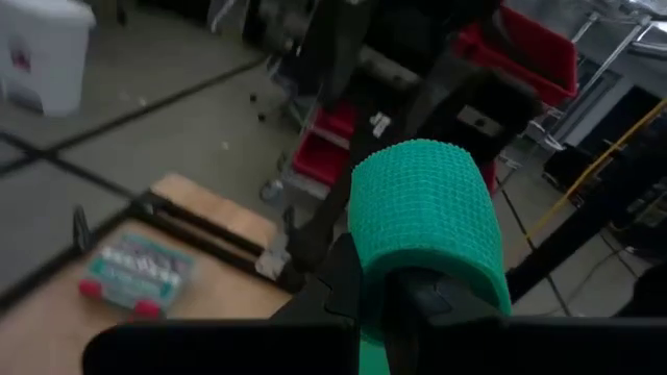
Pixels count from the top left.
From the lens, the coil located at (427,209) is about 0.09 m away.
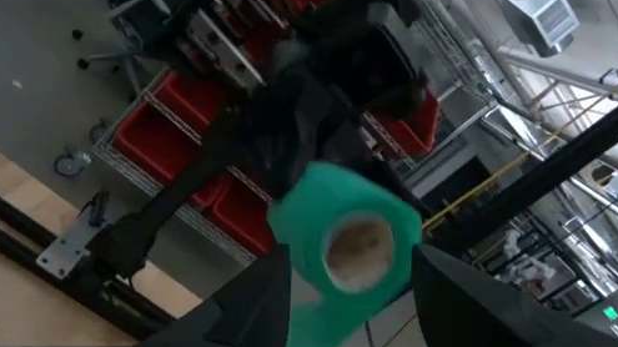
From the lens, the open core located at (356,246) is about 0.17 m away.
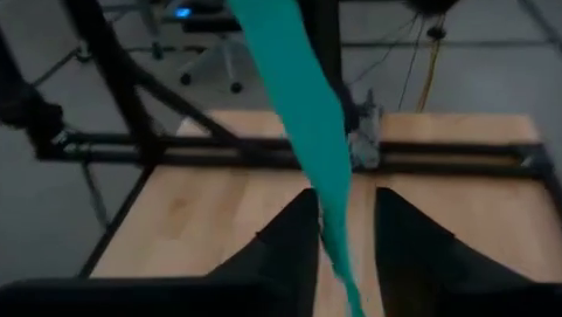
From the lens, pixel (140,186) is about 0.75 m away.
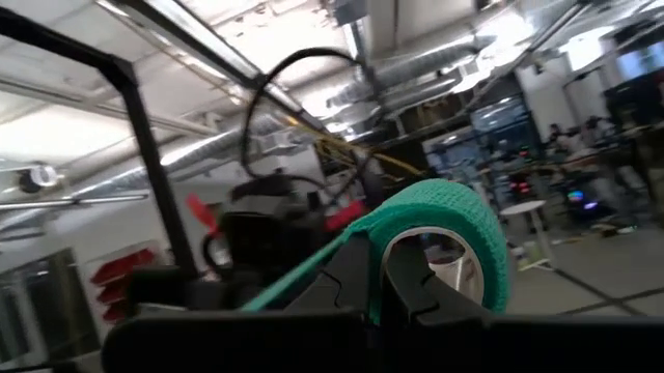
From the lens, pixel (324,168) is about 5.24 m away.
